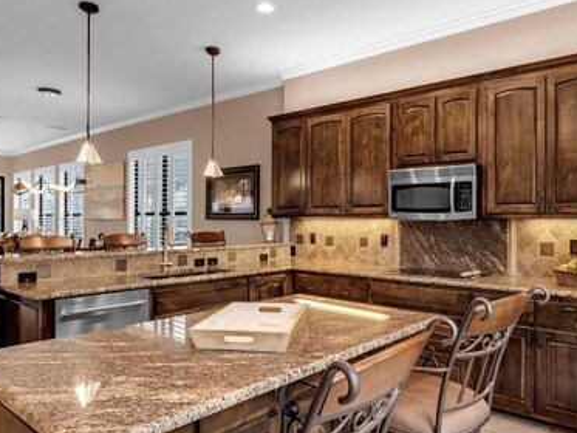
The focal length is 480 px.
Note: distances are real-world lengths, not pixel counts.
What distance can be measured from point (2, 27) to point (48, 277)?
91.8 inches

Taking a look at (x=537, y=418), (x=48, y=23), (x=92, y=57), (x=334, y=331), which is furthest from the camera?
(x=92, y=57)

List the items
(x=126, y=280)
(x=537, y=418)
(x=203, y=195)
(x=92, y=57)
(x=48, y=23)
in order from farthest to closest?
(x=203, y=195) > (x=92, y=57) > (x=48, y=23) > (x=126, y=280) > (x=537, y=418)

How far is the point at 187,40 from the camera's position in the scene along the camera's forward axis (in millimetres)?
4534

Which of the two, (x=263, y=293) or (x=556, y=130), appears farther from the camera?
(x=263, y=293)

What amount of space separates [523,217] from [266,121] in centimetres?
328

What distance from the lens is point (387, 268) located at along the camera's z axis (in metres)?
4.26

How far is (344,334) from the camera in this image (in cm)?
169

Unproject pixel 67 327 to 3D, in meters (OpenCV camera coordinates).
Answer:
(-1.34, 0.68, 3.00)

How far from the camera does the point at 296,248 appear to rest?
5.23m

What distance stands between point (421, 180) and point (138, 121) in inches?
214

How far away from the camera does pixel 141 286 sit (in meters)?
3.37

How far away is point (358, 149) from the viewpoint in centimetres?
432

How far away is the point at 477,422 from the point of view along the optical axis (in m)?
1.71

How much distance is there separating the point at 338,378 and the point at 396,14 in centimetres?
361

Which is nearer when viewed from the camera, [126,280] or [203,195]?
[126,280]

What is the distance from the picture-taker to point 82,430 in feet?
3.15

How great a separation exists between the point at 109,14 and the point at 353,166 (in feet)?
7.82

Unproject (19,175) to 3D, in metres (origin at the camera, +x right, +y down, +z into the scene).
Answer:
(-6.25, -0.95, 11.65)

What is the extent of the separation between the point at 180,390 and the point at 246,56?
4.26m

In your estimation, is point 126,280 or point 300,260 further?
point 300,260

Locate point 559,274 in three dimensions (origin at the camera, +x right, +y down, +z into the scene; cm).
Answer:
(182, 39, 306)

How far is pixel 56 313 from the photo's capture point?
2956 mm
